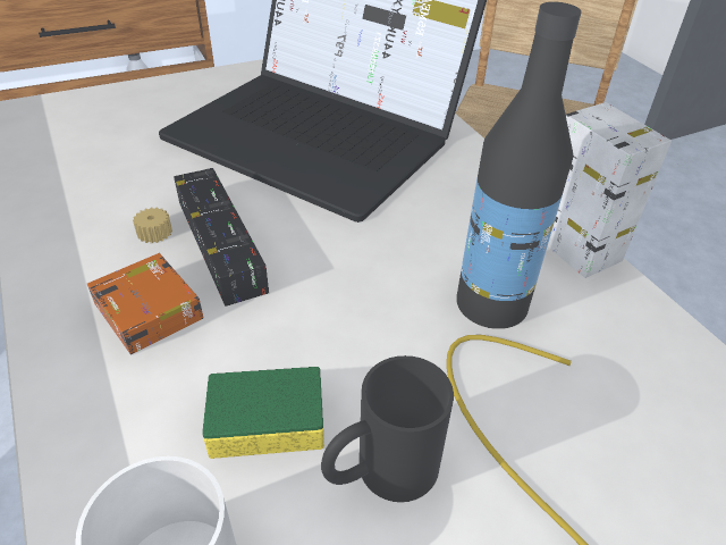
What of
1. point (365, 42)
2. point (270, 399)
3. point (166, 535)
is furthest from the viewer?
point (365, 42)

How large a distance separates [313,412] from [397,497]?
0.305 feet

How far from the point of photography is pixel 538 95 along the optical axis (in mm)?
469

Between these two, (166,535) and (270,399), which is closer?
(166,535)

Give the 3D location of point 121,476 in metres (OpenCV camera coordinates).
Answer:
(-0.153, 0.129, 0.399)

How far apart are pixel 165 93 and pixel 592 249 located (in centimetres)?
67.8

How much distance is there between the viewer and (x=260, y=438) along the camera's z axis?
19.36 inches

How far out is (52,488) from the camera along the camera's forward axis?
1.594ft

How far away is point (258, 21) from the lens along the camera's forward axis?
273.5cm

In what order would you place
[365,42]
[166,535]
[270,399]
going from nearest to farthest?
1. [166,535]
2. [270,399]
3. [365,42]

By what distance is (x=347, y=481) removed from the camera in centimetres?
46.4

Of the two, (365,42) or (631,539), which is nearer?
(631,539)

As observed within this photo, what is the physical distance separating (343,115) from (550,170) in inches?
18.58

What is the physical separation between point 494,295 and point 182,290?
0.987 feet

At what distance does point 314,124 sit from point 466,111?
1088mm

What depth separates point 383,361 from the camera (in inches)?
18.01

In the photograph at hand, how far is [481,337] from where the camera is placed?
0.601 metres

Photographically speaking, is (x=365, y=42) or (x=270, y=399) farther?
(x=365, y=42)

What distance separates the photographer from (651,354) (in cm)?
59.4

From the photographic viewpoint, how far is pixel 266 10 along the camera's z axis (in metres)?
2.722

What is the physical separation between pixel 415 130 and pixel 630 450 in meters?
0.528

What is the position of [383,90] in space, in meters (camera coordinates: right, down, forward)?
(0.031, -0.264, 0.892)

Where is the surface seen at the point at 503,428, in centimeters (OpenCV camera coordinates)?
(12.2, 13.5, 53.0)
